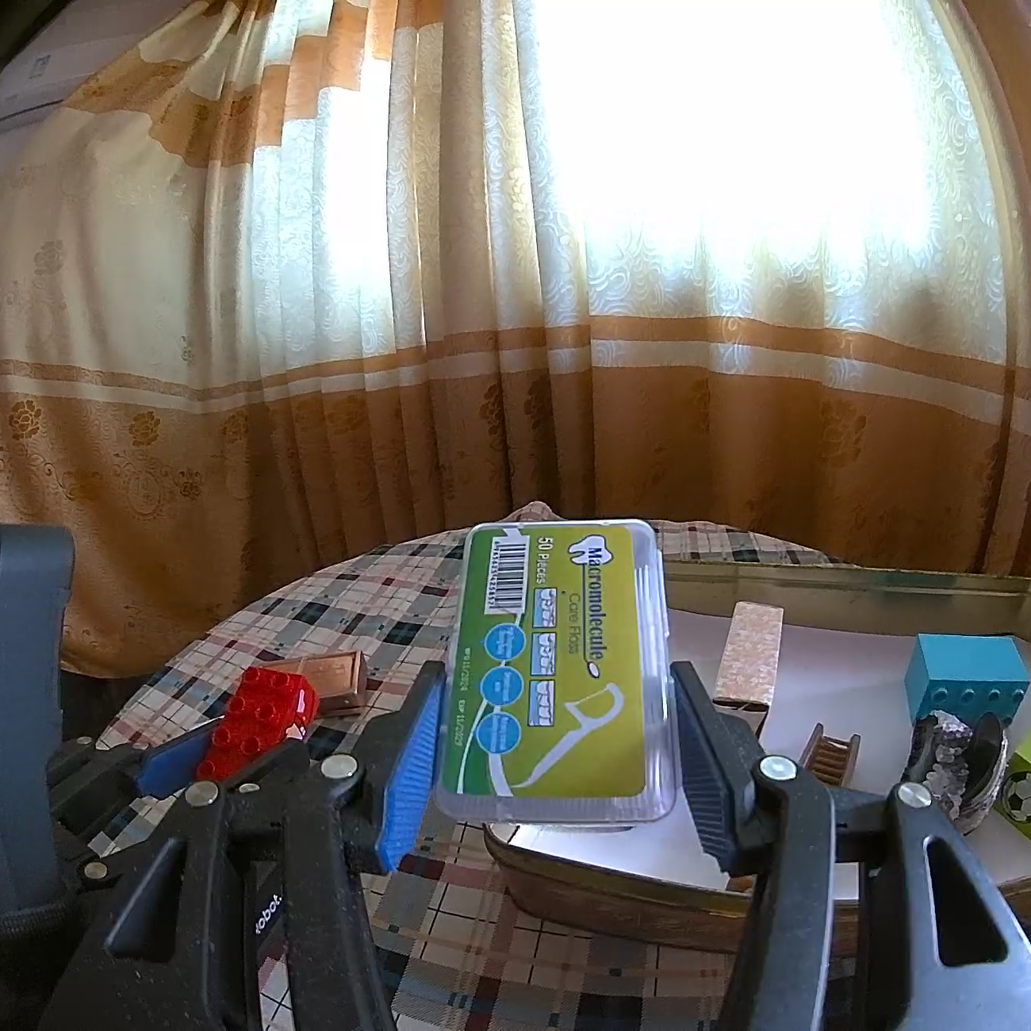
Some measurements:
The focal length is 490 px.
### If the beige box seen at <750, 662> were dragged vertically to the bottom of the photo, would the bottom-right quarter contain it?
yes

### Which way should a virtual pan shift the view, right or left, so that the beige box seen at <750, 662> drifts toward the edge?
left

